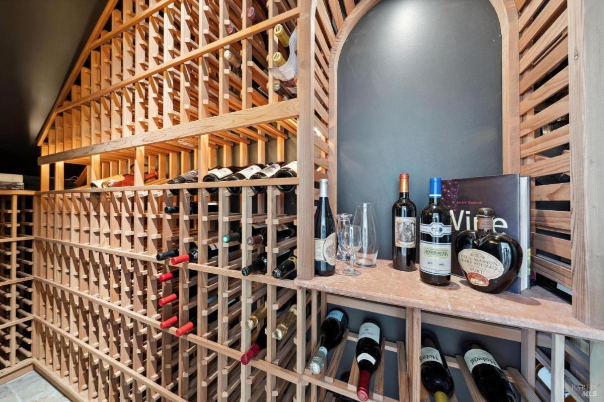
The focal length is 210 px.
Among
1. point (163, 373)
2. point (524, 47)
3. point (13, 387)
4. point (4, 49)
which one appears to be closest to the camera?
point (524, 47)

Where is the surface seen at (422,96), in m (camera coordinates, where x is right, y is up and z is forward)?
(0.47, 0.41, 0.83)

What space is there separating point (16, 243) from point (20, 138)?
83 centimetres

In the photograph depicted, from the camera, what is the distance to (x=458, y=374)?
79cm

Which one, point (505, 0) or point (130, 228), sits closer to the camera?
point (505, 0)

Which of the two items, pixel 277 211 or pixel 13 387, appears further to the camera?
pixel 13 387

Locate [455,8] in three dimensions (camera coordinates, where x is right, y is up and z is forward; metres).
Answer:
(0.57, 0.72, 0.79)

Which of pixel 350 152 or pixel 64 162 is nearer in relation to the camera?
pixel 350 152

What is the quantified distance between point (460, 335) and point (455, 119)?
80 cm

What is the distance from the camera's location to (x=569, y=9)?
0.46 m

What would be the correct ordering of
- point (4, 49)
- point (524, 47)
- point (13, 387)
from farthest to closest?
point (13, 387) → point (4, 49) → point (524, 47)

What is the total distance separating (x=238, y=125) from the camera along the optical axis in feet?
2.57

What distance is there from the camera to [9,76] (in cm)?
133

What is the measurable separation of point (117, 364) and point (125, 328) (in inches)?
8.5

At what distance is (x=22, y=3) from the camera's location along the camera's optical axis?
1139mm

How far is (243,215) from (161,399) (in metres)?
1.09

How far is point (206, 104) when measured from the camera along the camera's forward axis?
2.90 ft

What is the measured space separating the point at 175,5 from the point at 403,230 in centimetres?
147

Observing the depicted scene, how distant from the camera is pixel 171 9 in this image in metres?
1.01

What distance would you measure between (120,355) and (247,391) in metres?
0.89

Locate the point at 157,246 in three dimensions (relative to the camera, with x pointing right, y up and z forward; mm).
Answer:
(-748, -238, 1095)

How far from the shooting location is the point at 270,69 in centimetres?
73

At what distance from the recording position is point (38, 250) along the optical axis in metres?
1.58
